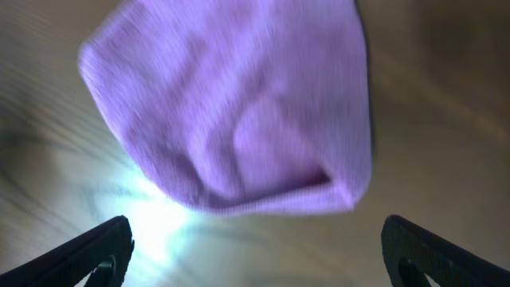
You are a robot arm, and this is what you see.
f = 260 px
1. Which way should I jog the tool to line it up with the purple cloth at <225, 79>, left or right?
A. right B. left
B
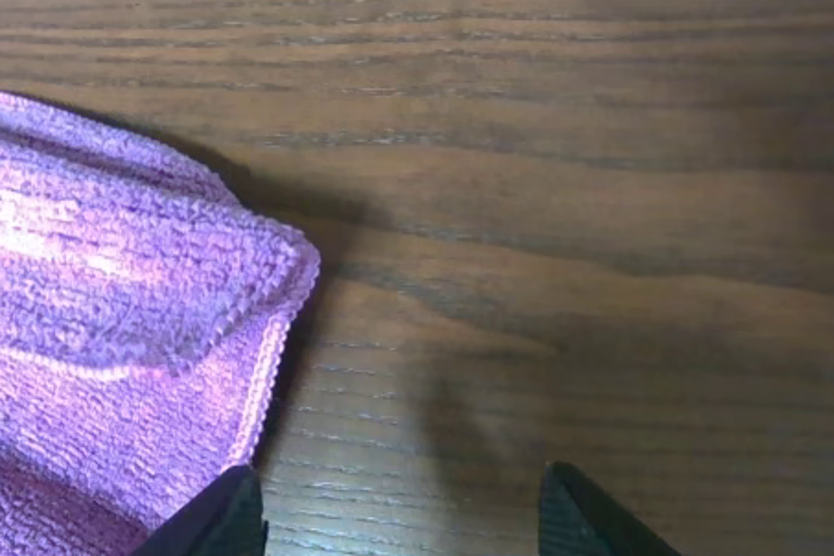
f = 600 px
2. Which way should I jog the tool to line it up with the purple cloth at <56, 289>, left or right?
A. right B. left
B
